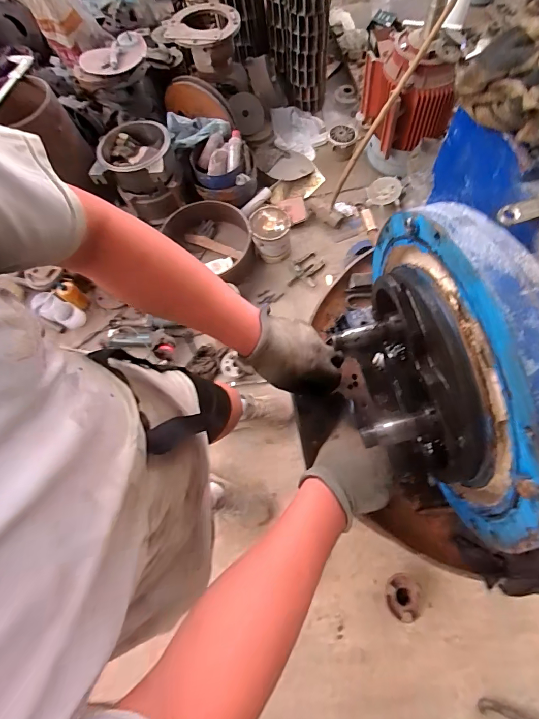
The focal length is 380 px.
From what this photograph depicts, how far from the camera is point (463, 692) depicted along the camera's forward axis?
1.371 meters

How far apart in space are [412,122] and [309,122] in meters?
0.705

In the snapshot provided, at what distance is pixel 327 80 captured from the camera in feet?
6.994

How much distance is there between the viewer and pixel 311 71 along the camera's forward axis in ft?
5.717

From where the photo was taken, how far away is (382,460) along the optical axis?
0.516 metres

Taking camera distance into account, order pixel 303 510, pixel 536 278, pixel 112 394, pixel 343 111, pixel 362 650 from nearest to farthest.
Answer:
pixel 536 278 → pixel 112 394 → pixel 303 510 → pixel 362 650 → pixel 343 111

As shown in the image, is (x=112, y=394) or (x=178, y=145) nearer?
(x=112, y=394)

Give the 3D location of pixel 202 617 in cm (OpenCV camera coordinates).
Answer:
(-5.8, 22.7, 42.0)

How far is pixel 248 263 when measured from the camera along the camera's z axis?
6.042 ft

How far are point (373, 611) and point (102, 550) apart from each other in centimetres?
136.4

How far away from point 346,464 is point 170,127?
1.835 metres

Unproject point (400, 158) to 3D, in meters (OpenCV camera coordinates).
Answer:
(0.628, -0.971, 1.611)

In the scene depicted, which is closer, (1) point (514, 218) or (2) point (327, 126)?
(1) point (514, 218)

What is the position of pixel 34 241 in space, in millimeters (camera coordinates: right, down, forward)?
(-207, -113, 344)

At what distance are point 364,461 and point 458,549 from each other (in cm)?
22.6

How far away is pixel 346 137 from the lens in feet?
5.888

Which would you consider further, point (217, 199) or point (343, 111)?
point (343, 111)

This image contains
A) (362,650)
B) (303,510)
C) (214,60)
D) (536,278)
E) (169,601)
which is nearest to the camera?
(536,278)

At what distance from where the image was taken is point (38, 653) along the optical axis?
26.4 cm

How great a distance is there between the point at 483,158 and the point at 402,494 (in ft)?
1.613

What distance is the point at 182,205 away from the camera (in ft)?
5.937

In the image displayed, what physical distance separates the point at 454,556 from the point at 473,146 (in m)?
0.549

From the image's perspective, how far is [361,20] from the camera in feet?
6.220
